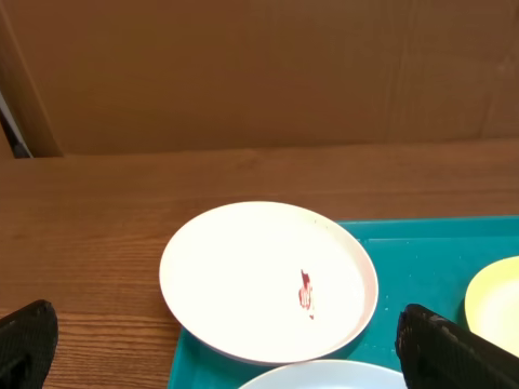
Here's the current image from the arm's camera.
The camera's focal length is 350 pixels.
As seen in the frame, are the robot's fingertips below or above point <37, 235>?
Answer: Below.
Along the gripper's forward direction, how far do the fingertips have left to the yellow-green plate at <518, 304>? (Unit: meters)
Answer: 0.142 m.
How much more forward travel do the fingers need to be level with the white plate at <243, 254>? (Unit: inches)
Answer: 8.3 in.
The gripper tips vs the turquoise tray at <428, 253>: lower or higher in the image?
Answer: Lower.
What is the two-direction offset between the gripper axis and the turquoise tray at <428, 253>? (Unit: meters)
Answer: Right by 0.197 m, then down by 0.130 m.
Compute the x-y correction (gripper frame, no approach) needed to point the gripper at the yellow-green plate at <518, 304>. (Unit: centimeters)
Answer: Right by 23.3 cm, then down by 12.8 cm.
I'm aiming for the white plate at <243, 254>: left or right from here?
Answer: Right.
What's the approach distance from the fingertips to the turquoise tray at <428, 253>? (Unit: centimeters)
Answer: 21.3 cm.
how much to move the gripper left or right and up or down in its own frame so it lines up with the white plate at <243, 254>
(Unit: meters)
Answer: Right by 0.016 m, then down by 0.130 m.
